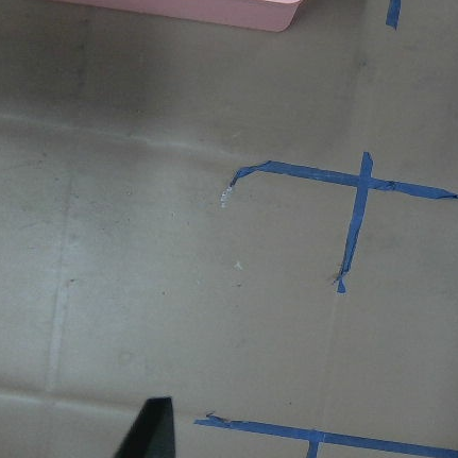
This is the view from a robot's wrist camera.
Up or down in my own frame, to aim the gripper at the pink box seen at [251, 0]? up
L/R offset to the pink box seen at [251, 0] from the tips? left by 3 cm
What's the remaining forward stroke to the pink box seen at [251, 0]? 19 cm
